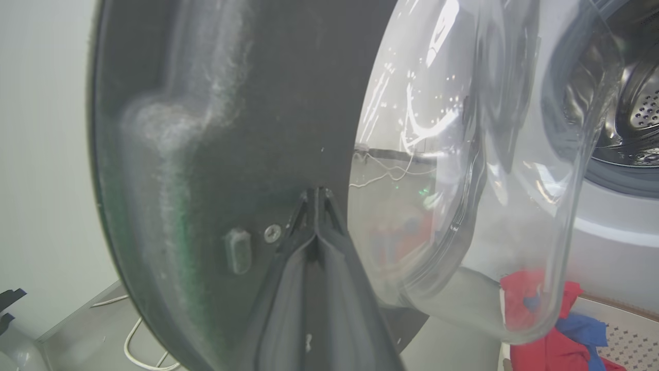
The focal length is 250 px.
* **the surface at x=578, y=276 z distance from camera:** 0.452 metres.
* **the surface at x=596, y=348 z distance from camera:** 0.363 metres.
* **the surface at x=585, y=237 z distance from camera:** 0.416 metres.
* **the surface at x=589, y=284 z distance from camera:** 0.447 metres.
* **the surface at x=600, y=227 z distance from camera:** 0.406 metres.
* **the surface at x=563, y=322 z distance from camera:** 0.403 metres.
